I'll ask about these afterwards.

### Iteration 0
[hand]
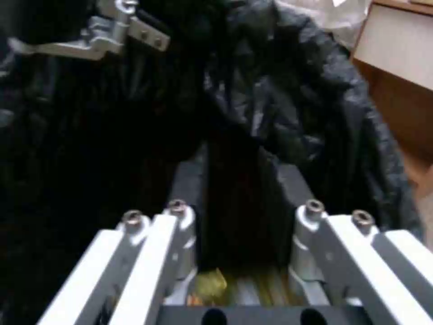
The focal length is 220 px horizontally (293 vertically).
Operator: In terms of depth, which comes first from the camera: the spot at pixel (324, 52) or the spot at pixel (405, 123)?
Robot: The spot at pixel (324, 52), I think.
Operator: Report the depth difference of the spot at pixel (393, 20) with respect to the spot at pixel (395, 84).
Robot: About -25.7 centimetres.
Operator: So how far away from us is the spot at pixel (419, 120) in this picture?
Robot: It's roughly 95.7 centimetres from the lens.
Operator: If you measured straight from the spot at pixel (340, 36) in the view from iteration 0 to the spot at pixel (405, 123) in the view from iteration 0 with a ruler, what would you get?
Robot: Close to 44.9 centimetres.
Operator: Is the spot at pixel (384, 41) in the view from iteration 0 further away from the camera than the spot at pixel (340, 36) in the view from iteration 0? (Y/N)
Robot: N.

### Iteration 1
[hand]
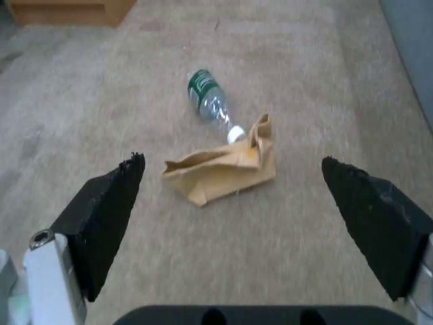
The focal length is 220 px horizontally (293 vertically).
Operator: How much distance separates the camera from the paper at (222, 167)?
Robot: That's 33.3 centimetres.
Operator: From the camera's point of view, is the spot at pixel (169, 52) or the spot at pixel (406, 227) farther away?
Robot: I'd go with the spot at pixel (169, 52).
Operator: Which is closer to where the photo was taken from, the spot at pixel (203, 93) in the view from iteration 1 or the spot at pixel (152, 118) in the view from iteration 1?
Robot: The nearer one is the spot at pixel (203, 93) in the view from iteration 1.
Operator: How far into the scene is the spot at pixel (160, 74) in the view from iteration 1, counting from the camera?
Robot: Somewhere near 56.0 centimetres.

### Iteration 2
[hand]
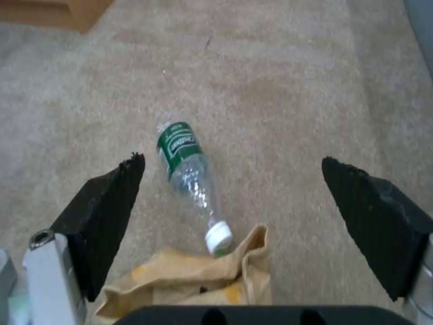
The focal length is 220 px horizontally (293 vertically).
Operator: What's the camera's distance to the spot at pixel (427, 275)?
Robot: 6.8 centimetres from the camera.
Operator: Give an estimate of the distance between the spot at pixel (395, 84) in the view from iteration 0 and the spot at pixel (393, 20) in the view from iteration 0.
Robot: I'd say 35.1 centimetres.
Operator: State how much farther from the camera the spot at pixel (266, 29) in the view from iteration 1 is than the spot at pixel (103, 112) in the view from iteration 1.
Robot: 10.9 centimetres, approximately.

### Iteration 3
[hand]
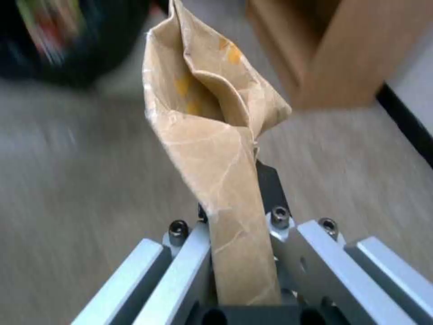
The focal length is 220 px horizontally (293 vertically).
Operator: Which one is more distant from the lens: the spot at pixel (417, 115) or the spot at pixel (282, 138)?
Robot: Looks like the spot at pixel (417, 115).
